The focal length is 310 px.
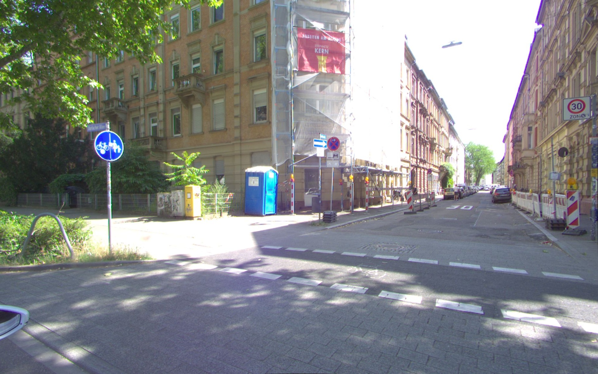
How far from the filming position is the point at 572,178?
1857 cm

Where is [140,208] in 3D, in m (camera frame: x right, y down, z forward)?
(-8.66, 0.84, 16.67)

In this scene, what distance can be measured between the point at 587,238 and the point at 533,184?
29763mm

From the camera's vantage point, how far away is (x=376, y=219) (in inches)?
629

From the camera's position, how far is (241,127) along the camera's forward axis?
63.5 feet

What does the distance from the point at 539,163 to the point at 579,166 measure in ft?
51.0

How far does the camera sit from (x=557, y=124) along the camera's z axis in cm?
2227

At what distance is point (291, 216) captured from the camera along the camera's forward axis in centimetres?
1466

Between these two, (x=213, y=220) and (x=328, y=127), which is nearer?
(x=213, y=220)

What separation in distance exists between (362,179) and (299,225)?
421 inches

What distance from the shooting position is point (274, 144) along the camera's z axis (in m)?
15.9

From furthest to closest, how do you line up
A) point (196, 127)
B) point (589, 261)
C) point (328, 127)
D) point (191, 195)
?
point (196, 127) → point (328, 127) → point (191, 195) → point (589, 261)

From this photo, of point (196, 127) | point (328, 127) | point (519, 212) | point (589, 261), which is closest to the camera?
point (589, 261)

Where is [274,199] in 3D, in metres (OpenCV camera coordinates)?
(-1.21, 0.30, 14.86)

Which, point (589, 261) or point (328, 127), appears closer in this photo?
point (589, 261)

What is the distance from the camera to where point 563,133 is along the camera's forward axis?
20.4m

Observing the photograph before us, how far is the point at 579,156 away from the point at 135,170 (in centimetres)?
2430

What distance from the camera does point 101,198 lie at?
18231 millimetres

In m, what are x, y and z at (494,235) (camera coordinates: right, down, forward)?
(6.35, 1.33, 9.95)

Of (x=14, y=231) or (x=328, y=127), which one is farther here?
(x=328, y=127)

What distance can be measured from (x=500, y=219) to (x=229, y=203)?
45.2ft

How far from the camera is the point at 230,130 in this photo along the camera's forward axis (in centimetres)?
2005

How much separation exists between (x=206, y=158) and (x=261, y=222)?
10941mm
